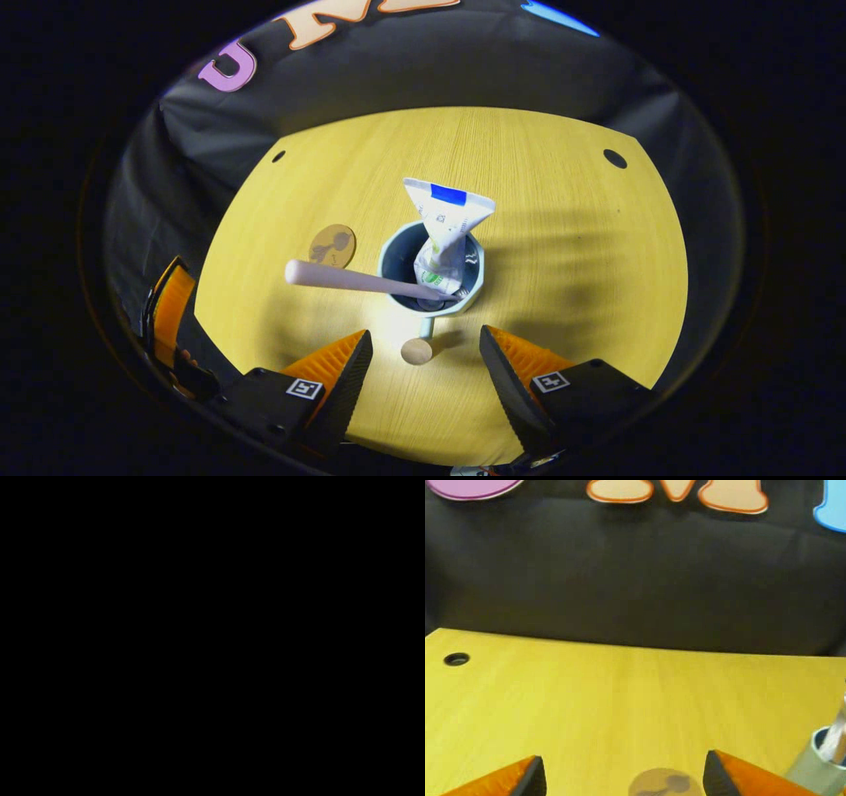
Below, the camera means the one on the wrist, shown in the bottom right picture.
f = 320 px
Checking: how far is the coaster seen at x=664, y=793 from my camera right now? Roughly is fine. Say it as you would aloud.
thirty centimetres

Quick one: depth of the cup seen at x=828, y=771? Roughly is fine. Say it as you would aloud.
twenty-four centimetres

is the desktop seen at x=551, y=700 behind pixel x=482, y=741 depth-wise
yes

